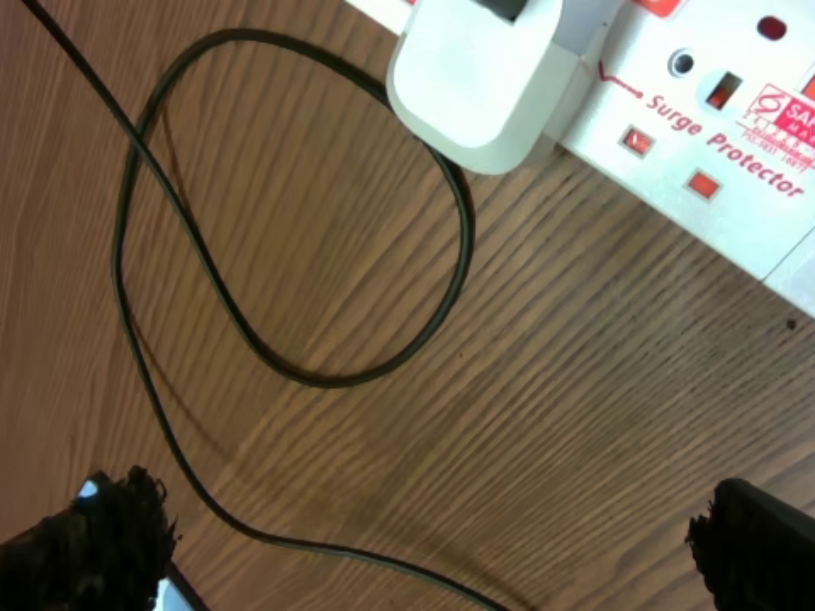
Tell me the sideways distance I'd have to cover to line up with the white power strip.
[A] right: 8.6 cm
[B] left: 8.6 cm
[A] right: 8.6 cm

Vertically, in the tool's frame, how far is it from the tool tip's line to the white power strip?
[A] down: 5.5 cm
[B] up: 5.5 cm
[B] up: 5.5 cm

